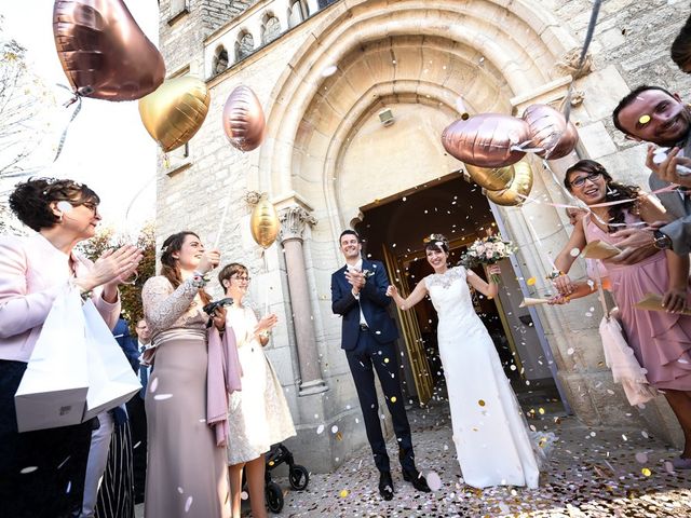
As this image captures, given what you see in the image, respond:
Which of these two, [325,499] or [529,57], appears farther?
[529,57]

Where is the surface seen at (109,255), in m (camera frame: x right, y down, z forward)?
(-1.11, -0.02, 1.47)

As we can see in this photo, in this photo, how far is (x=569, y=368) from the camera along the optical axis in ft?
10.1

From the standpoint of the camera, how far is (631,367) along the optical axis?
2068 millimetres

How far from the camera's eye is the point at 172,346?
6.28 feet

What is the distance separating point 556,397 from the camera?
14.4 feet

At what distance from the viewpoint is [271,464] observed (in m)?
2.83

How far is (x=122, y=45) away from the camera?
1.68m

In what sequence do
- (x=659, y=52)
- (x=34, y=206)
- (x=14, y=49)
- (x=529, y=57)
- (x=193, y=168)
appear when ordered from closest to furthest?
(x=34, y=206) → (x=659, y=52) → (x=529, y=57) → (x=193, y=168) → (x=14, y=49)

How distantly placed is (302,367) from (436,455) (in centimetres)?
168

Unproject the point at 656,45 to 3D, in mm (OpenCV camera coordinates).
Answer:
(2878, -1970, 2877)

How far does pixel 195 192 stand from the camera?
5.04 meters

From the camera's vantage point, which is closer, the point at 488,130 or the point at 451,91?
the point at 488,130

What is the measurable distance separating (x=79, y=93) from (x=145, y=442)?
362 centimetres

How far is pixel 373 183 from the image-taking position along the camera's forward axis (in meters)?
4.73

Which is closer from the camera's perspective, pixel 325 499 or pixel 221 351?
pixel 221 351

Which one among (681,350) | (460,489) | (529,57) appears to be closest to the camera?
(681,350)

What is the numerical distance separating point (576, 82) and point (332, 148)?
121 inches

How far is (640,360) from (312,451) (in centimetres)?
298

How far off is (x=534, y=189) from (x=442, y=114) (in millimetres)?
1846

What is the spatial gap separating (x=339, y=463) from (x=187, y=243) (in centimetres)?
277

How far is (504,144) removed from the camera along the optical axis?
209 cm

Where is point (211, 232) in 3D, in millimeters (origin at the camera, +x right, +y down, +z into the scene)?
(-2039, -401, 4723)
